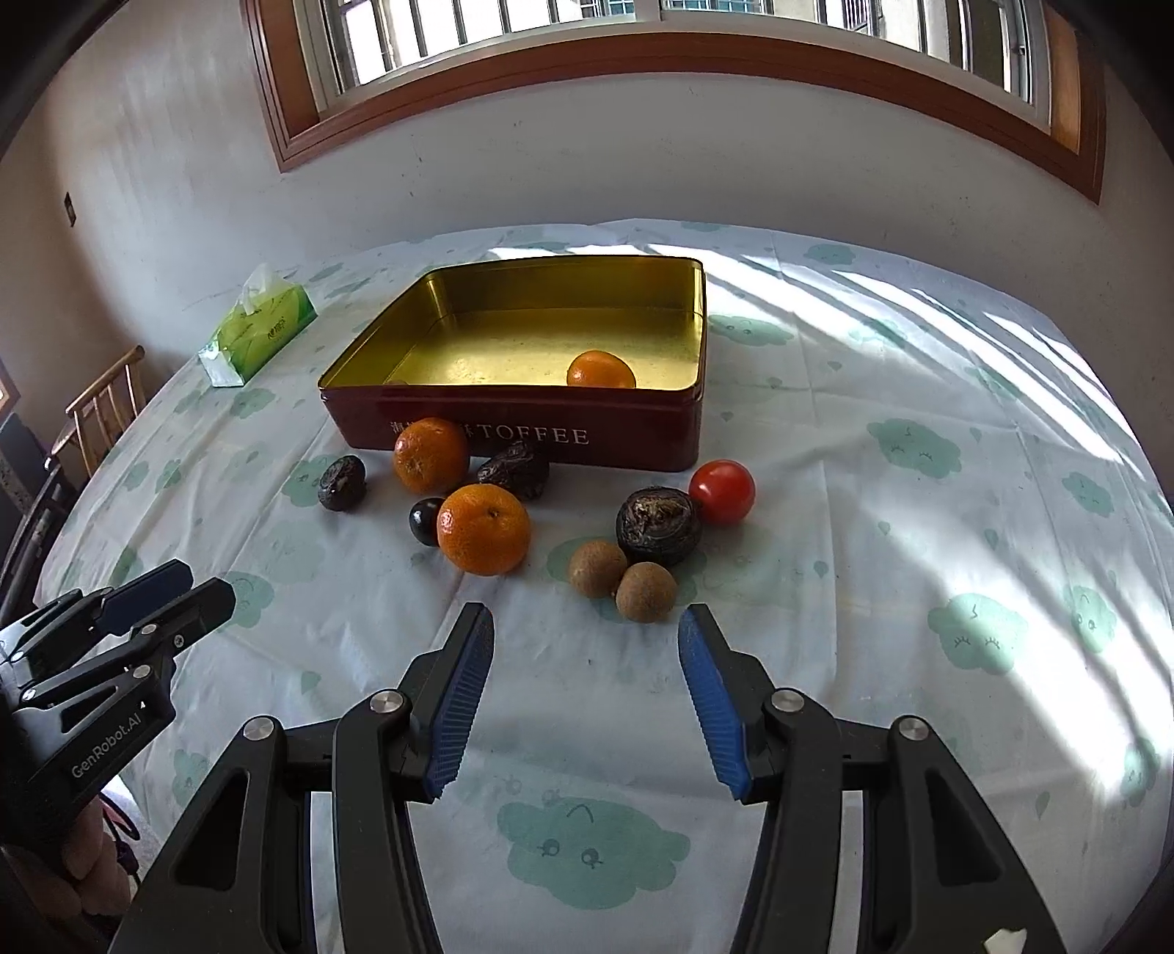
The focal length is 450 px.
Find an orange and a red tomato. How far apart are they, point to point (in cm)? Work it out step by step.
Orange: at (483, 525), depth ~ 18.4 cm
Red tomato: at (723, 485), depth ~ 19.3 cm
Difference in the image plane ~ 10.5 cm
Depth difference = 19.3 - 18.4 = 0.9 cm
Straight-line distance = sqrt(difference in the image plane**2 + depth difference**2) = sqrt(10.5**2 + 0.9**2) = 10.5 cm
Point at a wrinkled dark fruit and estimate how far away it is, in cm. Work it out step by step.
Location: (658, 521)
Edge pixels: (616, 526), (701, 526)
Span in pixels = 701 - 616 = 85 px
Physical span ~ 3.6 cm
Depth = focal length * physical span / span in pixels = 450 * 3.6 / 85 = 19.1 cm
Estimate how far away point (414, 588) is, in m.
0.204
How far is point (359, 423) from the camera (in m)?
0.256
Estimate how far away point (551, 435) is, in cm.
23.0
